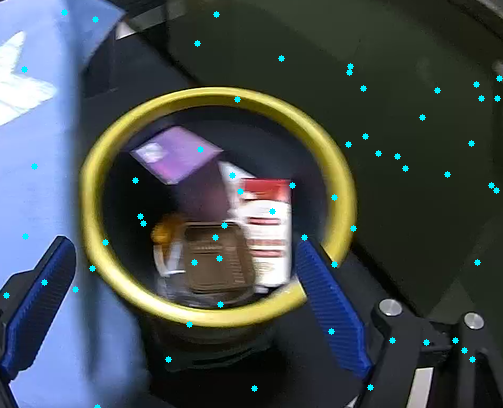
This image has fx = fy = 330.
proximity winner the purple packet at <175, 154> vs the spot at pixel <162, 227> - The purple packet at <175, 154>
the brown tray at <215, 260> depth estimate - 12.2 inches
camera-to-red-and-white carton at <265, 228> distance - 13.3 inches
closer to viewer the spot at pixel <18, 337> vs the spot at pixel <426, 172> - The spot at pixel <18, 337>
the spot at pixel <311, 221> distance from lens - 12.5 inches
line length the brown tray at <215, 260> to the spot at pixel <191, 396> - 24.3 inches
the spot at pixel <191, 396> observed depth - 28.5 inches
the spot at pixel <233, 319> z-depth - 8.6 inches
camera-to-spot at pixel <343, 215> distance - 10.5 inches
